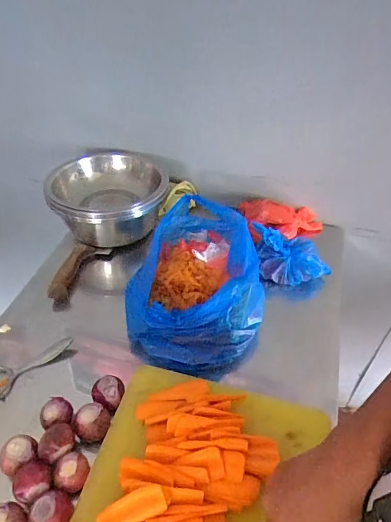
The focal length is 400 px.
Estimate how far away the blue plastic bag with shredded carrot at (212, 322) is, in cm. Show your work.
Edges: (196, 194), (196, 376)
Actual span ≈ 33.0 cm
Span in pixels = 376 − 194 = 182 px
Distance from the camera = focal length × actual span / span in pixels = 400 × 33.0 / 182 = 72.5 cm
